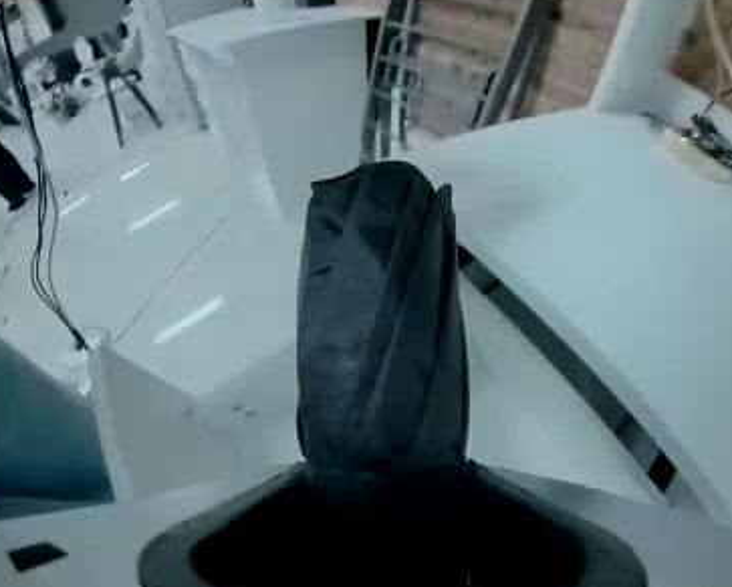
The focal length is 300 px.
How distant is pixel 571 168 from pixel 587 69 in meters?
0.544

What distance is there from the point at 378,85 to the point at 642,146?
0.790 m

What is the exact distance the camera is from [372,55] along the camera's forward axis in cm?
94.0

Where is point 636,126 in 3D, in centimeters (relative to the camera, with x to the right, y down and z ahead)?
(38.2, -25.5, 32.0)

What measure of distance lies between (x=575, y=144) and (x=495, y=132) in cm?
9.1

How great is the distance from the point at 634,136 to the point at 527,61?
0.419m

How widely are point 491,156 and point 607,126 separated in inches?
9.27

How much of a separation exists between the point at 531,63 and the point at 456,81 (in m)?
0.262

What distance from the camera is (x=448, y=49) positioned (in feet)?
2.465

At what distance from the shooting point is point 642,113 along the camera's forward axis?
34.3 centimetres

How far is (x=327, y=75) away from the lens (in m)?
0.913

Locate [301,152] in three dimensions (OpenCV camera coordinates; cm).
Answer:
(-23.8, -51.6, 106.9)

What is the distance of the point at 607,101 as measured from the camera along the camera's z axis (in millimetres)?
317

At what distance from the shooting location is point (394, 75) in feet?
2.800

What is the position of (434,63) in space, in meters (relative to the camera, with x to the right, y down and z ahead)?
(0.197, -0.718, 0.821)

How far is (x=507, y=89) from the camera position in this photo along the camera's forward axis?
591 mm

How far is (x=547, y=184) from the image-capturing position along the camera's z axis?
0.718 ft

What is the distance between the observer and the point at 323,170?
1.185 metres
